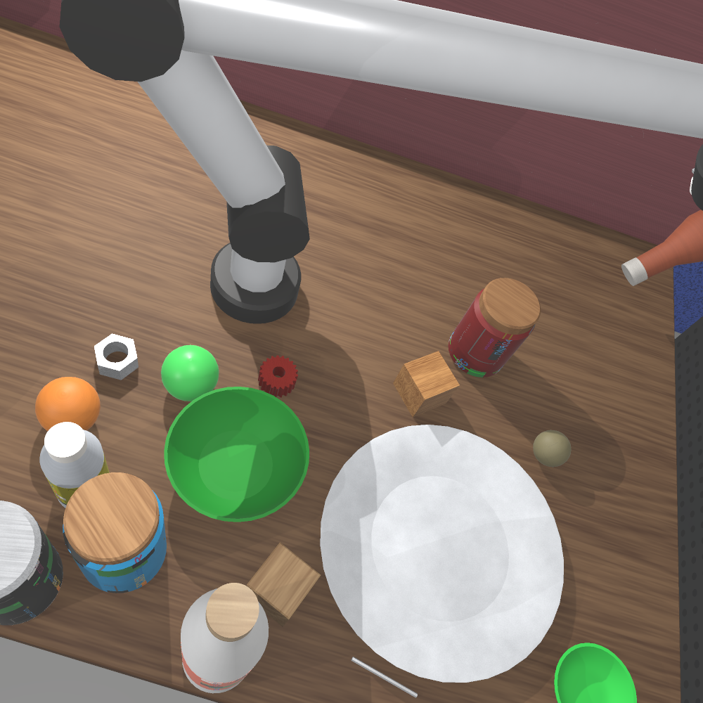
Distance of the gear at [280, 370] from the lens? 71.6 cm
What's the depth to the bottle at [223, 637]? 38.0 cm
what is distance of the cube at [425, 383] to the camera 70.6 cm
For the point at [682, 231] and the point at [671, 221], which is farther from the camera? the point at [671, 221]
the depth at the point at [421, 195]? 90.8 cm
Could you figure out which of the point at [136, 119] and the point at [66, 438] is farther away? the point at [136, 119]
